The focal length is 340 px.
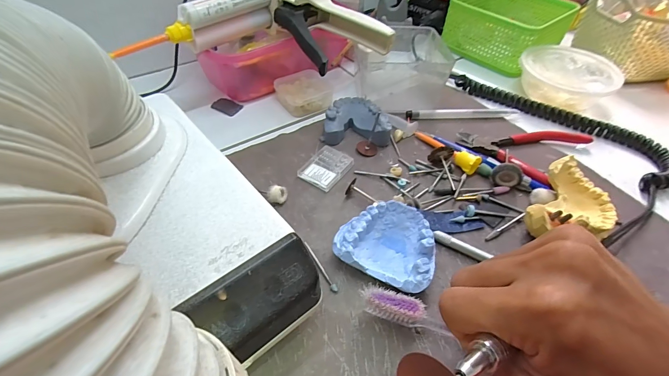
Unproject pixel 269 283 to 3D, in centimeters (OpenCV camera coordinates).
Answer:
(-3.3, 4.9, 17.4)

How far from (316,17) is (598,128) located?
0.329 m

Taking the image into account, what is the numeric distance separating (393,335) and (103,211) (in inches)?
7.45

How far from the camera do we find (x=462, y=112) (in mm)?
376

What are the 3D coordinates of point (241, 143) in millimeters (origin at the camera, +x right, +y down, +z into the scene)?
(-93, -44, 337)

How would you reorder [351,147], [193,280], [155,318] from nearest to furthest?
[155,318] → [193,280] → [351,147]

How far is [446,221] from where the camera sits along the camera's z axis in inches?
10.89

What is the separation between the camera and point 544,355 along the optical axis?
126 millimetres

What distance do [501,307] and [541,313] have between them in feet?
0.048

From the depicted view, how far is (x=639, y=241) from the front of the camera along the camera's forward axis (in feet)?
0.877

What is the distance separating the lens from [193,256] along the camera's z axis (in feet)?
0.570

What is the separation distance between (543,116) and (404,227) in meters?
0.251

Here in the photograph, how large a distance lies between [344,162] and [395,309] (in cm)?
15.0

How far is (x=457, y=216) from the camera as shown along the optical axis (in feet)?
0.923

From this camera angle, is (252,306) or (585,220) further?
(585,220)

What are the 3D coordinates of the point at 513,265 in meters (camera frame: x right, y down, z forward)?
(0.081, 0.035, 0.152)

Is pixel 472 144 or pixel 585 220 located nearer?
pixel 585 220

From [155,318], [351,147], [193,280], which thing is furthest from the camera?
[351,147]

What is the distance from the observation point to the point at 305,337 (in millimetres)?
213

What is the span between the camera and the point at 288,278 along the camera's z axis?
178 mm

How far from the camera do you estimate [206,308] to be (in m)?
0.160

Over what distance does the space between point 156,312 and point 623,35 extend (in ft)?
1.786

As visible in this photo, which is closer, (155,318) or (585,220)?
(155,318)
